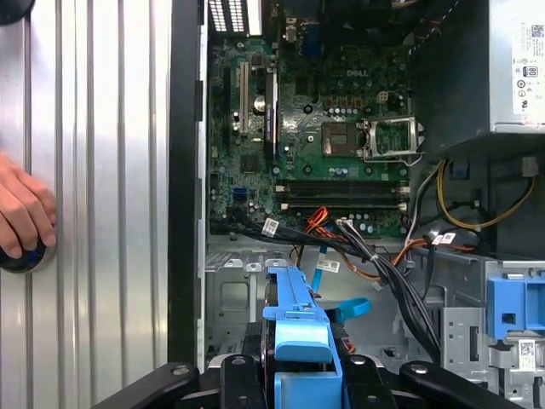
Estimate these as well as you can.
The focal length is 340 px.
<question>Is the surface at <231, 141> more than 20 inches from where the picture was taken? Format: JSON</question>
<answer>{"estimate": false}</answer>
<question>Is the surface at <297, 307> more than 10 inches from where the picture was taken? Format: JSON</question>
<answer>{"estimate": false}</answer>
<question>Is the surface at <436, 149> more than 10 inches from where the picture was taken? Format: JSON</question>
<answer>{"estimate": true}</answer>
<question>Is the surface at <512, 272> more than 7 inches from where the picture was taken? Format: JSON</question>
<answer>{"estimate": true}</answer>
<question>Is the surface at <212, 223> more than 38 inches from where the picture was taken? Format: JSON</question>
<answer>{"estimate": false}</answer>
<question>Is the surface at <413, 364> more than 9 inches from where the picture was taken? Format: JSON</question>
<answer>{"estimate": false}</answer>
